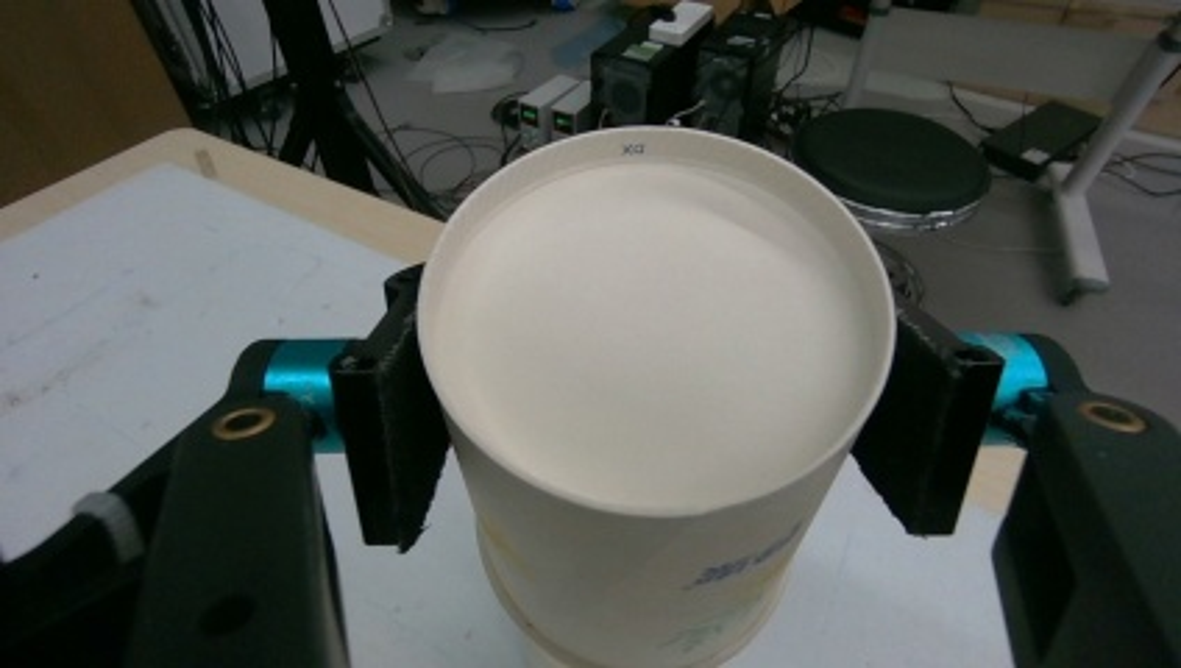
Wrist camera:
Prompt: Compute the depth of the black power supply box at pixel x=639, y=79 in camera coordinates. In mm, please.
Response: 1427

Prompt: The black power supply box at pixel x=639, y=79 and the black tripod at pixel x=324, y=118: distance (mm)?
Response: 725

